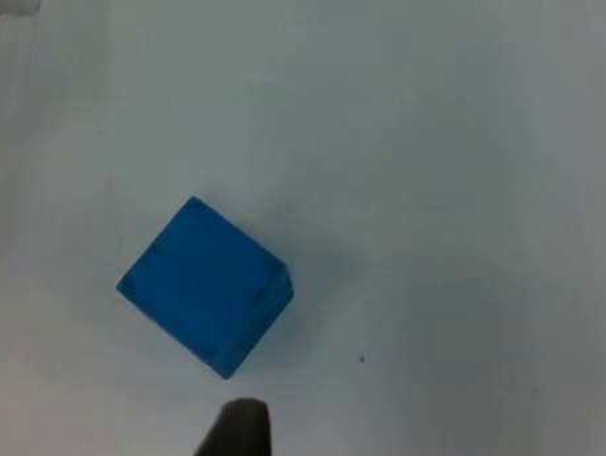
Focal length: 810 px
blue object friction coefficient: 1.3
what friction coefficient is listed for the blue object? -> 1.3
How far into the scene is the spot at pixel 505,422, counting from the camera? Answer in inches. Answer in JSON. -> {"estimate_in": 13.7}
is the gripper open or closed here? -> Can't tell, only one dark tip shows at the bottom edge.
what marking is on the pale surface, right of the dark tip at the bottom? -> a small dark speck
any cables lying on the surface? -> no, none visible
Of the block at 203,283 and the spot at pixel 208,154, which one is farther from the camera? Answer in JSON. -> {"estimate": "spot at pixel 208,154"}
